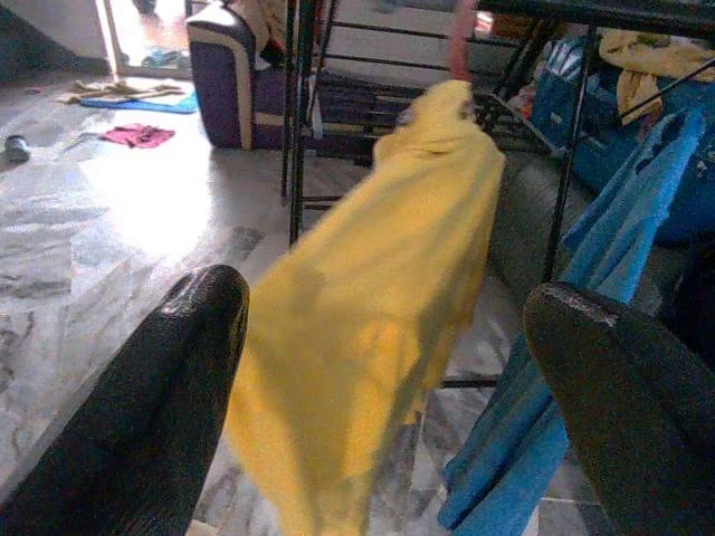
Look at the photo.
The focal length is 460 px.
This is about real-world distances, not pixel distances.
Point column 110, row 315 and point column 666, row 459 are 1.20 meters apart.
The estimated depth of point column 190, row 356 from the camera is 0.07 meters.
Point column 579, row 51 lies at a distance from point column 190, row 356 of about 1.18 meters.
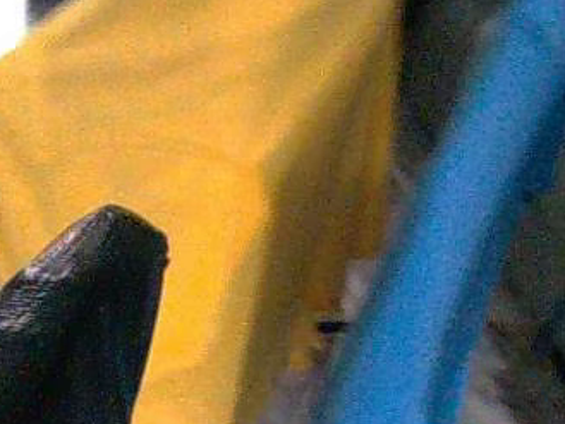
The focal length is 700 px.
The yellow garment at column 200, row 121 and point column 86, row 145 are 0.07 meters apart.
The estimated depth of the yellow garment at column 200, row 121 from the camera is 0.34 meters.
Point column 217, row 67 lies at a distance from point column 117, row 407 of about 0.28 meters.
